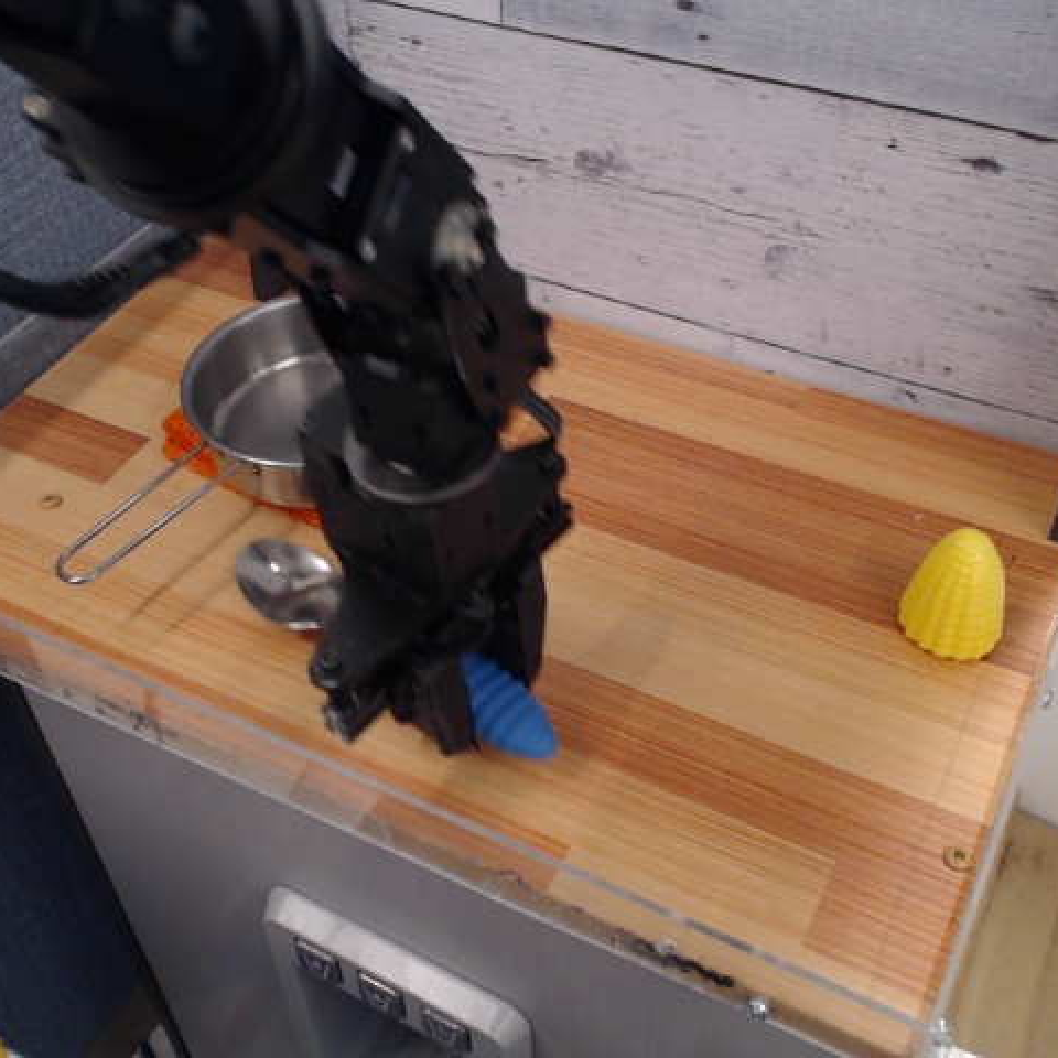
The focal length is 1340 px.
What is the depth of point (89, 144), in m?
0.216
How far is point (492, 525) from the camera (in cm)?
36.7
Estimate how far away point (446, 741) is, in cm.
39.7
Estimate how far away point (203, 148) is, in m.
0.210
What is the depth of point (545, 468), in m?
0.396
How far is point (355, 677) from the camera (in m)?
0.371
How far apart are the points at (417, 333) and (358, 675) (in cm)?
10.4
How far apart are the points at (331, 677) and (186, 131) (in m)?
0.175
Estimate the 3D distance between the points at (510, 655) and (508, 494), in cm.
6.0
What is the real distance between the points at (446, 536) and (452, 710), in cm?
6.4
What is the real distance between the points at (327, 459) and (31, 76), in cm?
15.9
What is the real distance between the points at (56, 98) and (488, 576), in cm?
19.1
